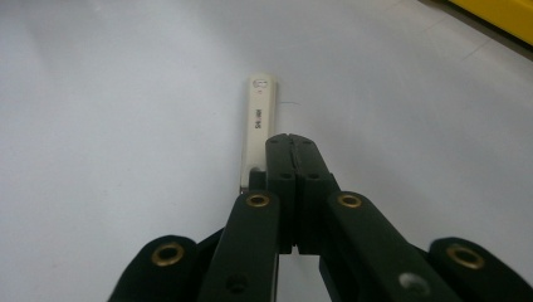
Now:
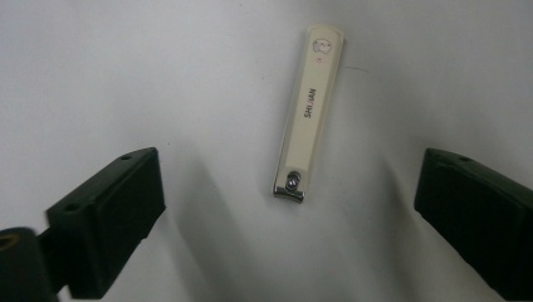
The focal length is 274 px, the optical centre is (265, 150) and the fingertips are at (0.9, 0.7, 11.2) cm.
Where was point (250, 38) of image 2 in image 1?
[204, 87]
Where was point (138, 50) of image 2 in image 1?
[105, 100]
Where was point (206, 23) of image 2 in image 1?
[167, 79]
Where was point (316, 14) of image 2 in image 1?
[253, 68]
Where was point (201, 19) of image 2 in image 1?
[163, 76]
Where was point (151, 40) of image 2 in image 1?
[118, 93]
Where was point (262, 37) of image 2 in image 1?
[213, 85]
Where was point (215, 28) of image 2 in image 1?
[174, 82]
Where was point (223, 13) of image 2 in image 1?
[180, 72]
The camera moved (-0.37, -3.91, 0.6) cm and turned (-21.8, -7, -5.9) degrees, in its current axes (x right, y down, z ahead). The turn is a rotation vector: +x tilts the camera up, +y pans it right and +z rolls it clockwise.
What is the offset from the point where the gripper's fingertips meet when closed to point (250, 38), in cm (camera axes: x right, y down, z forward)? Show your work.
In image 1: (204, 87)
Lens distortion: small
With the camera's turn undone = (204, 87) rotated by (21.8, 7, 5.9) degrees = (245, -43)
Shift in y = -43 - 38 = -81 px
Pixels from centre = -43 - 150 = -193 px
Depth = (focal length · move down - pixels from centre · move ahead) / shift = (274 · (-3.91) - (-193) · 0.6) / (-81) = (-1071.34 - (-115.8)) / (-81) = -955.54 / (-81) = 11.8 cm
Right of the camera = (x - centre x) · depth / focal length = (250 - 265) · 11.8 / 274 = -0.6 cm
Down from the camera = (y - centre y) · depth / focal length = (38 - 150) · 11.8 / 274 = -4.8 cm
From the fingertips = (right, down, depth) - fingertips = (-0.6, -4.8, 11.8) - (0.9, 0.7, 11.2) = (-1.5, -5.5, 0.6) cm
Between the fingers? no
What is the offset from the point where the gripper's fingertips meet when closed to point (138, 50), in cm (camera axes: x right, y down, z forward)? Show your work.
In image 1: (105, 100)
Lens distortion: small
With the camera's turn undone = (105, 100) rotated by (21.8, 7, 5.9) degrees = (137, -32)
Shift in y = -32 - 50 = -82 px
Pixels from centre = -32 - 150 = -182 px
Depth = (focal length · move down - pixels from centre · move ahead) / shift = (274 · (-3.91) - (-182) · 0.6) / (-82) = (-1071.34 - (-109.2)) / (-82) = -962.14 / (-82) = 11.7 cm
Right of the camera = (x - centre x) · depth / focal length = (138 - 265) · 11.7 / 274 = -5.4 cm
Down from the camera = (y - centre y) · depth / focal length = (50 - 150) · 11.7 / 274 = -4.3 cm
From the fingertips = (right, down, depth) - fingertips = (-5.4, -4.3, 11.7) - (0.9, 0.7, 11.2) = (-6.3, -5.0, 0.5) cm
Between the fingers? no
